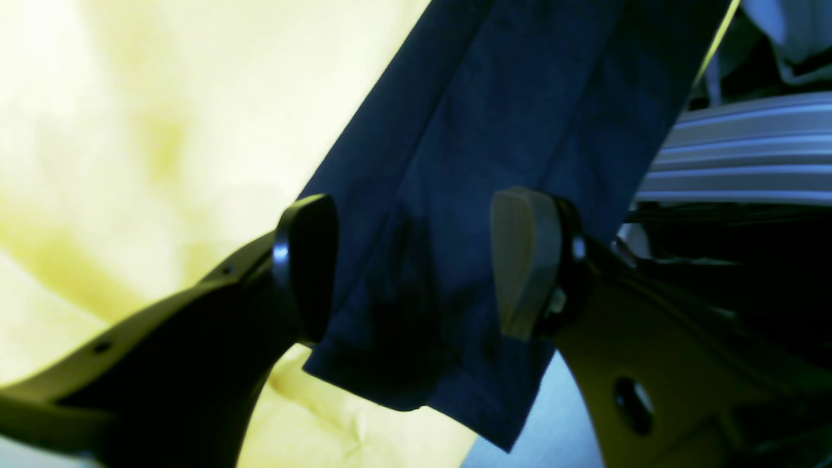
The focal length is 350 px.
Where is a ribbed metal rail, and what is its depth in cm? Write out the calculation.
Location: (747, 149)
Edges: (733, 104), (733, 201)
Size in the image = 201 - 104 = 97 px
True size ≈ 7.9 cm
Depth = focal length * true size / size in the image = 350 * 7.9 / 97 = 28.5 cm
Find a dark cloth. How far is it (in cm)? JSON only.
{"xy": [520, 116], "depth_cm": 20.5}
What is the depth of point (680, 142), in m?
0.305
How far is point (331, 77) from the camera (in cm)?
16.9
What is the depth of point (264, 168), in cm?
16.3
